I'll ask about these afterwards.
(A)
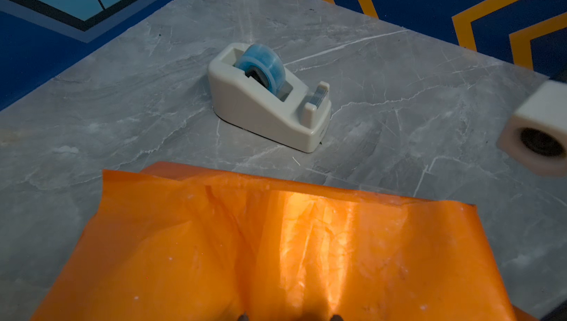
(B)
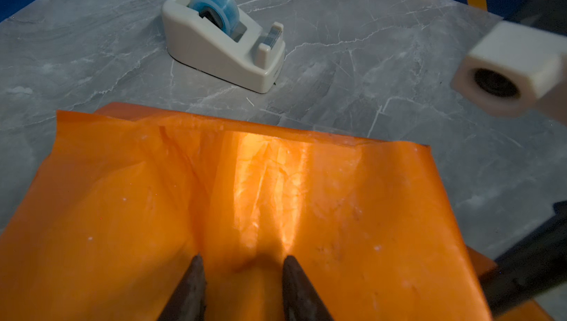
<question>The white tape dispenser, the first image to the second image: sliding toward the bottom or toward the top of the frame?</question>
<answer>toward the top</answer>
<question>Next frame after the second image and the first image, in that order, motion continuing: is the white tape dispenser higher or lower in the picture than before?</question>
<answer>lower</answer>
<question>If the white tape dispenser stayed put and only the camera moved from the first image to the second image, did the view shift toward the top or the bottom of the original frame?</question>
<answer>the bottom</answer>
